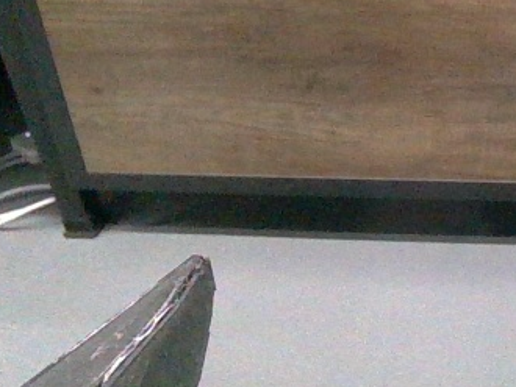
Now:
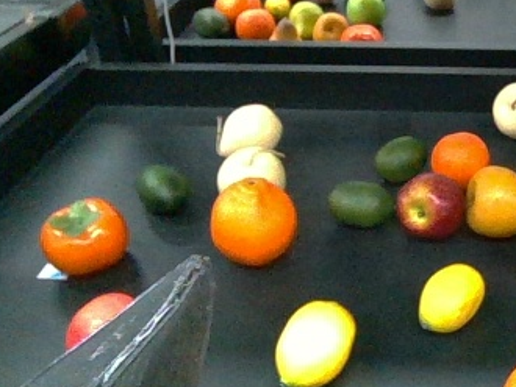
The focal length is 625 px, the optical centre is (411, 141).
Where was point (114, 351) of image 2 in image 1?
on the gripper
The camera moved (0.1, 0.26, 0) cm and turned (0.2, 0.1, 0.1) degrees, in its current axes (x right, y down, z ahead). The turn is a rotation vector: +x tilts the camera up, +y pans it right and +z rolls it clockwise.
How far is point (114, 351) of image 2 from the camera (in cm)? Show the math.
Match in image 1: it moves with the camera, so can't triangulate
Depth ≈ 7.5 cm
